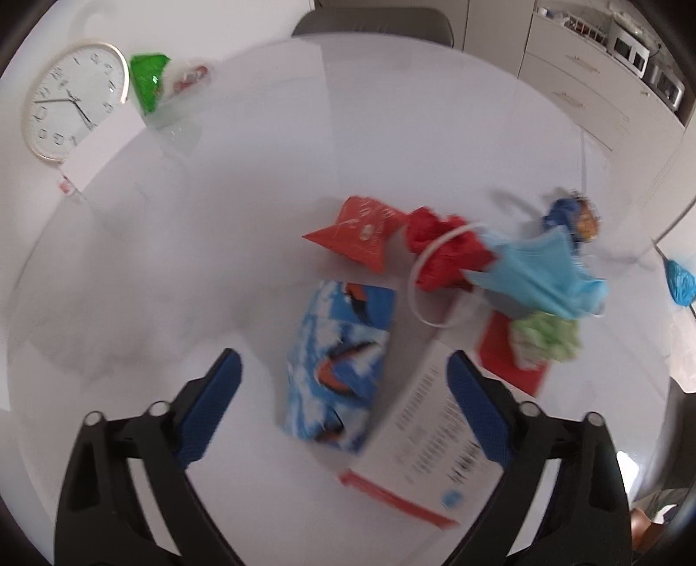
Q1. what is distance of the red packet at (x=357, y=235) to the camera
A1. 17.1 centimetres

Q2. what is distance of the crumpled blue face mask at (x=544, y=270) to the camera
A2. 13.0 centimetres

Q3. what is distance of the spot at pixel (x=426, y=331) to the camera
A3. 15.9 centimetres

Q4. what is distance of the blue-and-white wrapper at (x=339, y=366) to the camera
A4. 13.3 centimetres

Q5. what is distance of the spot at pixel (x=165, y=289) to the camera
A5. 19.5 centimetres

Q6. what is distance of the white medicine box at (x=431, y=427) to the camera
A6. 12.3 centimetres

